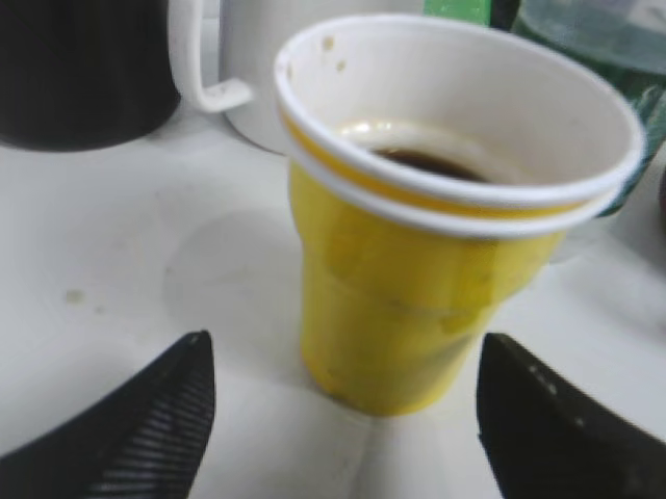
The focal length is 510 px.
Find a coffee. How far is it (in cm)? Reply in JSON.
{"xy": [431, 163], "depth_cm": 13.3}
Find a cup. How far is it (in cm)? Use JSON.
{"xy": [414, 254], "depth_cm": 8.8}
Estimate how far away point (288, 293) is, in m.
0.168
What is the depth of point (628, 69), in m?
0.141
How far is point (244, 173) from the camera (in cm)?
21.4
